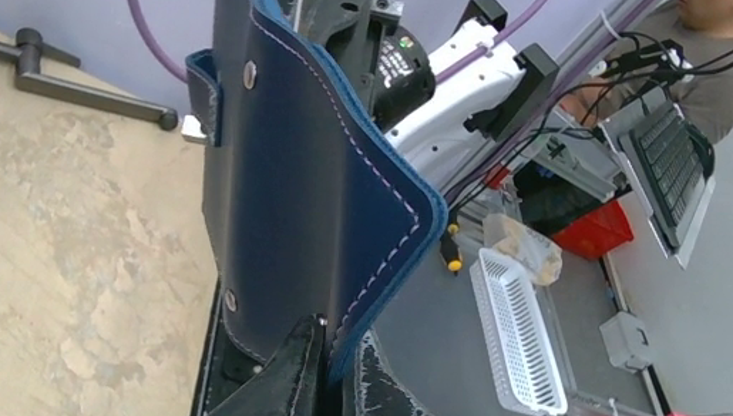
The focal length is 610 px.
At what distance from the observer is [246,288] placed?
0.157 meters

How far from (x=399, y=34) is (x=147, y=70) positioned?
56.6 centimetres

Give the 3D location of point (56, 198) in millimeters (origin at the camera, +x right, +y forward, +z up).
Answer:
(-337, 663, 10)

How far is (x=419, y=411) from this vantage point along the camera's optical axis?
0.087m

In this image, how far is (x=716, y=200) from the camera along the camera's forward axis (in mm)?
2728

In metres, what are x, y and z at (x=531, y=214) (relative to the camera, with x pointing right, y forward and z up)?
(0.470, 1.737, -0.020)

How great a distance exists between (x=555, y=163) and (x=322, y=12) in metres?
1.289

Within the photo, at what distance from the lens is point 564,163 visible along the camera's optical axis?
1.452 metres

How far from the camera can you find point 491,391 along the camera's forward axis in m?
0.851

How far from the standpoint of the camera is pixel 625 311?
282.1 cm

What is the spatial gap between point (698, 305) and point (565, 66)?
7.360 feet

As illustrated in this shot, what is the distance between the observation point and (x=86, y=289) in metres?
0.616

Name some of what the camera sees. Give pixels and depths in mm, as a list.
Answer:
- card holder [305, 167]: 131 mm

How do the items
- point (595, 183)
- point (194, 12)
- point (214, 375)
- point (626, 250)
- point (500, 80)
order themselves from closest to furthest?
point (500, 80) → point (214, 375) → point (194, 12) → point (595, 183) → point (626, 250)

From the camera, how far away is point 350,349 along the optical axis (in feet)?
0.360

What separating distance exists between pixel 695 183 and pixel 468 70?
21.50 inches

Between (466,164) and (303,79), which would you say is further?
(466,164)

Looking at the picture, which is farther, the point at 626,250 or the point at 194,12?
the point at 626,250
